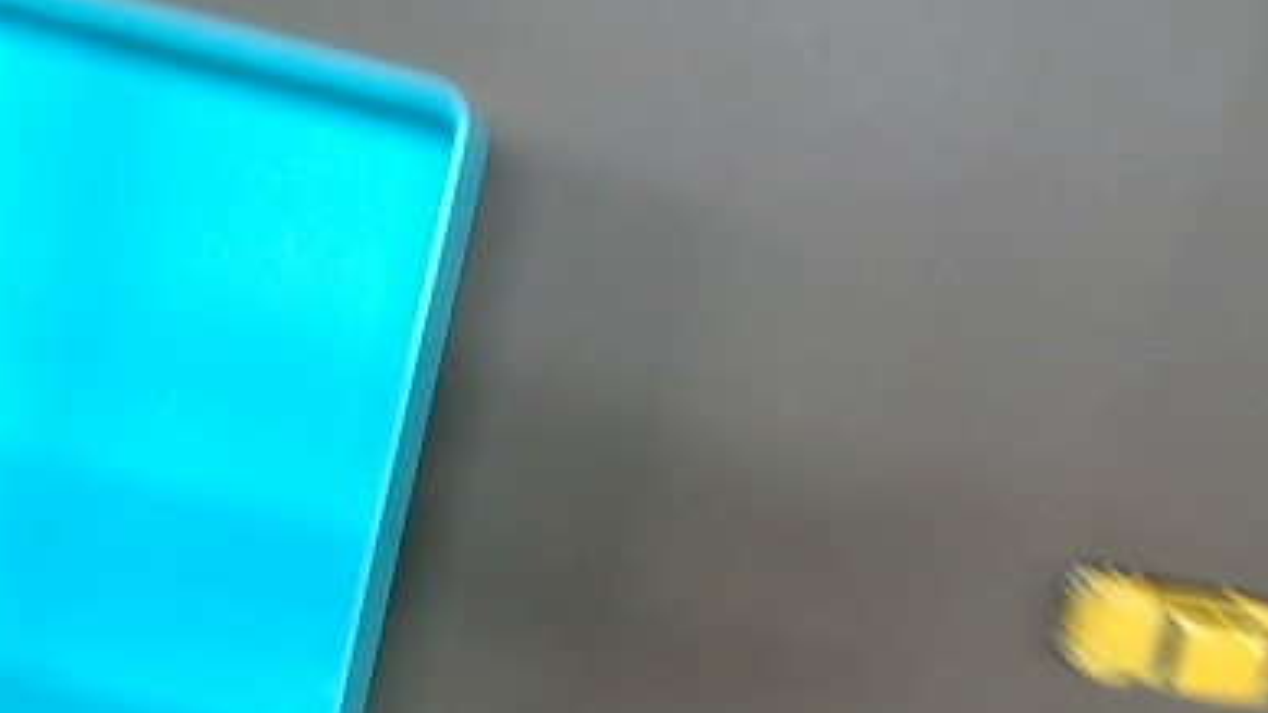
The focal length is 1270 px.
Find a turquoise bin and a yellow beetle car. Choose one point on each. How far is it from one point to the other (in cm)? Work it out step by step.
Turquoise bin: at (106, 266), depth ≈ 55.9 cm
Yellow beetle car: at (1181, 639), depth ≈ 54.2 cm
Gap in the image plane ≈ 49.7 cm
Depth gap = 55.9 - 54.2 = 1.7 cm
Distance = sqrt(gap in the image plane^2 + depth gap^2) = sqrt(49.7^2 + 1.7^2) = 49.7 cm
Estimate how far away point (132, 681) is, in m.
0.591
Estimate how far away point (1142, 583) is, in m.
0.570
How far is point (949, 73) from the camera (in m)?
0.546
